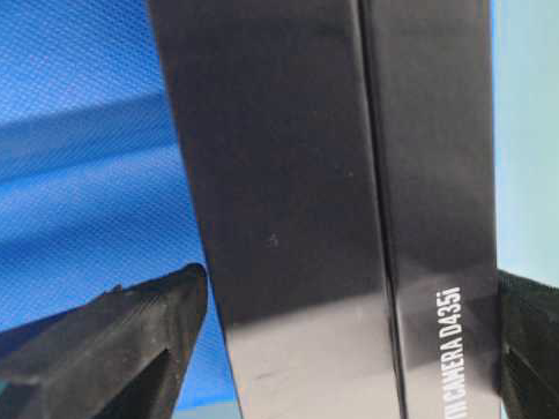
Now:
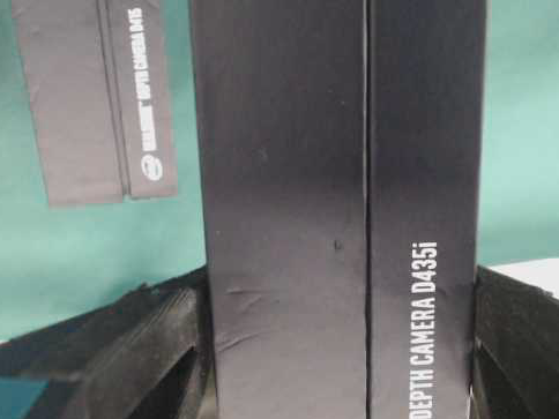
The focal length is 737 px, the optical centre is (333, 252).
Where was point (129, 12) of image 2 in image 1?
out of view
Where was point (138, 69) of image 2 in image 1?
out of view
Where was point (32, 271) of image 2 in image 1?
out of view
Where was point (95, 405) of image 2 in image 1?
on the gripper
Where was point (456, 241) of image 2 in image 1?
moved
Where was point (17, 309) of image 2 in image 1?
out of view
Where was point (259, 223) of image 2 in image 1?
out of view
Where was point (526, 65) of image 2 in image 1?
out of view
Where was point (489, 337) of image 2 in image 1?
on the gripper
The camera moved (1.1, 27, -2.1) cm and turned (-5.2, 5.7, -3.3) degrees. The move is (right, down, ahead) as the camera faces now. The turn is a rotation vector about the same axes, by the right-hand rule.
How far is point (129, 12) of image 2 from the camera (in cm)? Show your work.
Match in image 1: out of view, so can't triangulate
Depth by eye ≈ 28.3 cm
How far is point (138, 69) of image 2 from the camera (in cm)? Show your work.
Match in image 1: out of view, so can't triangulate
Depth by eye ≈ 29.6 cm
